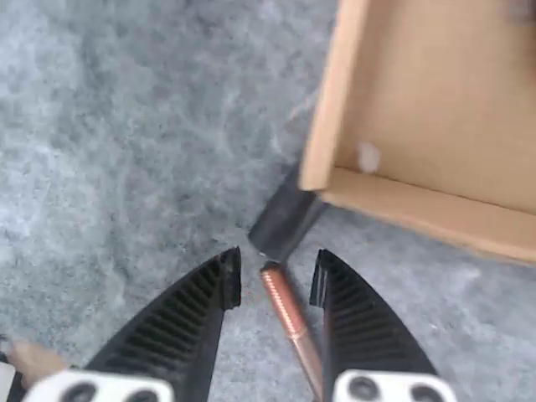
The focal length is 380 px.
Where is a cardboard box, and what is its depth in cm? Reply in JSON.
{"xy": [322, 110], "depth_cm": 9.9}
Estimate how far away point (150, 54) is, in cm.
14.4
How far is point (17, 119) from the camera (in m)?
0.158
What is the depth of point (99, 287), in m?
0.176
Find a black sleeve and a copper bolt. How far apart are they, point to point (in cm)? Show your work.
Black sleeve: at (285, 219), depth ≈ 14.3 cm
Copper bolt: at (289, 322), depth ≈ 15.8 cm
Difference in the image plane ≈ 4.3 cm
Depth difference = 15.8 − 14.3 = 1.5 cm
Straight-line distance = √(difference in the image plane² + depth difference²) = √(4.3² + 1.5²) = 4.6 cm
